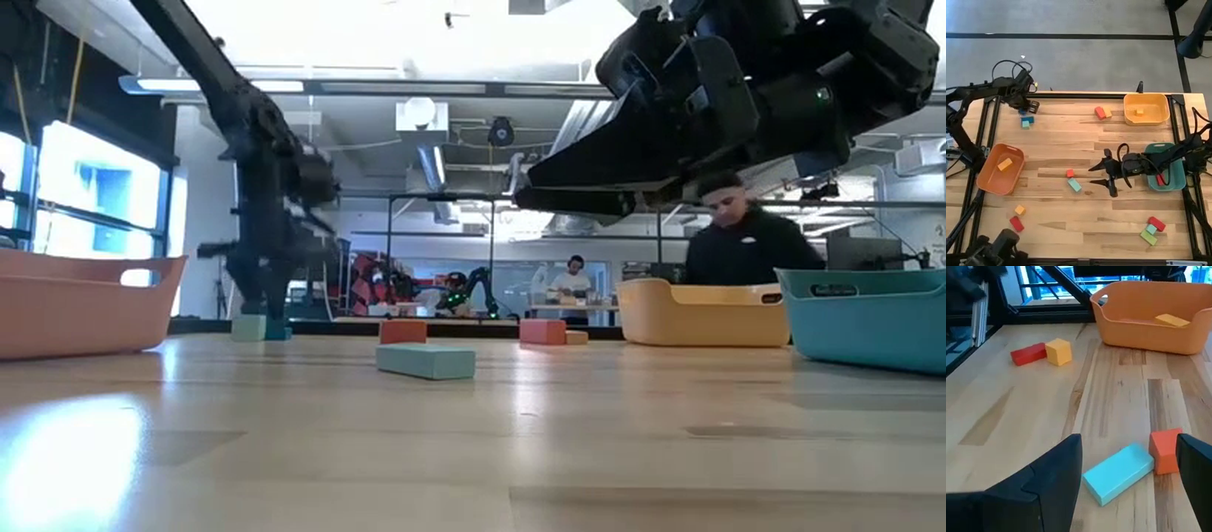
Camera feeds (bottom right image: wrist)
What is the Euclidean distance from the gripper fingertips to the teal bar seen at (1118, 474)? about 4.4 in
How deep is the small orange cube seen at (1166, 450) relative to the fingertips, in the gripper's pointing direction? about 3.4 in
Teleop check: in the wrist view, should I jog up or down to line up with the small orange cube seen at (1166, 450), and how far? down by 2.3 in
